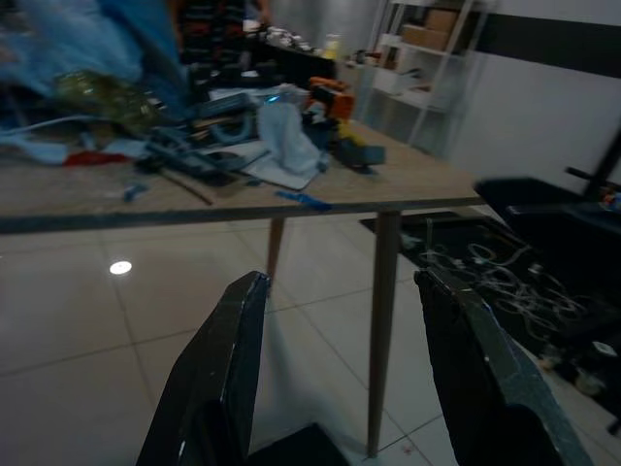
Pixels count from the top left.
Q: how far away is the spot at pixel (158,177) from the camera in this shot
Measure in meters.
A: 0.383 meters
Q: how far away is the spot at pixel (550,413) from the camera in this shot
Measure in meters.
A: 0.063 meters
Q: how far away is the spot at pixel (315,108) from the camera in this shot
Measure in meters.
A: 0.593 meters
Q: how far away is the spot at pixel (386,170) from the camera in this shot
Measure in meters.
A: 0.630 meters
Q: how far away is the spot at pixel (36,45) from the camera in this shot
Measure in meters.
A: 0.417 meters
Q: how far away is the spot at pixel (35,64) from the camera in this shot
Measure in meters.
A: 0.414 meters
Q: depth of the spot at pixel (126,67)
Measure in meters.
A: 0.456 meters
